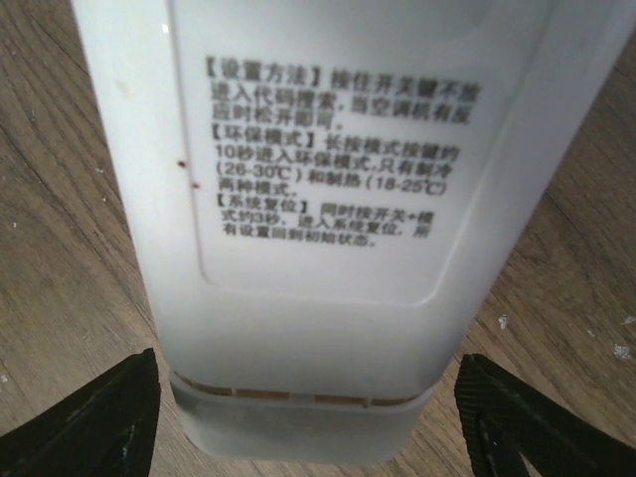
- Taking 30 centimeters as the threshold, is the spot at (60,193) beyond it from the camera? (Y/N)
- N
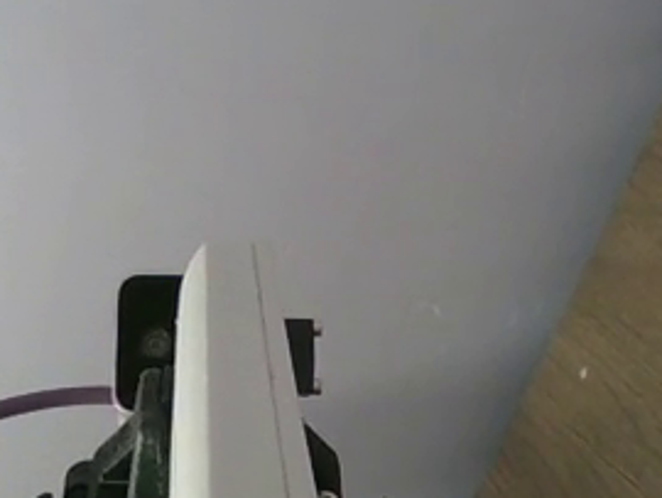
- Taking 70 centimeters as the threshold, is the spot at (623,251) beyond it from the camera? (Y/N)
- N
